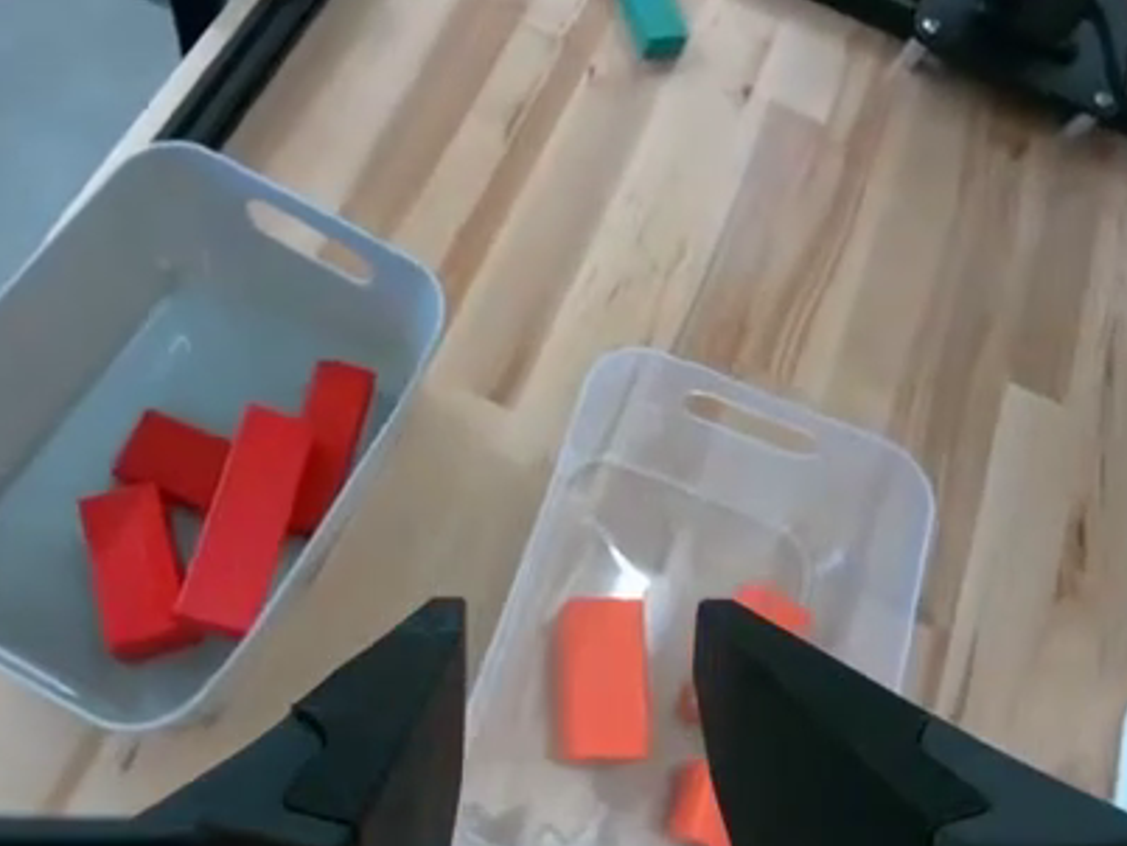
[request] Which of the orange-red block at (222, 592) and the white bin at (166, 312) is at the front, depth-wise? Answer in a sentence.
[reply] For the orange-red block at (222, 592) versus the white bin at (166, 312), closer to the camera is the orange-red block.
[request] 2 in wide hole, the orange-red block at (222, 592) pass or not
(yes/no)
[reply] Yes.
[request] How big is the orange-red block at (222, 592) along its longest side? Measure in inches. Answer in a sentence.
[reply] Tip to tip, the orange-red block at (222, 592) measures about 3.5 in.
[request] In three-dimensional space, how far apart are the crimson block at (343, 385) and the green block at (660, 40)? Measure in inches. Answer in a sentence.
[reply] The straight-line distance between the crimson block at (343, 385) and the green block at (660, 40) is 10.7 in.
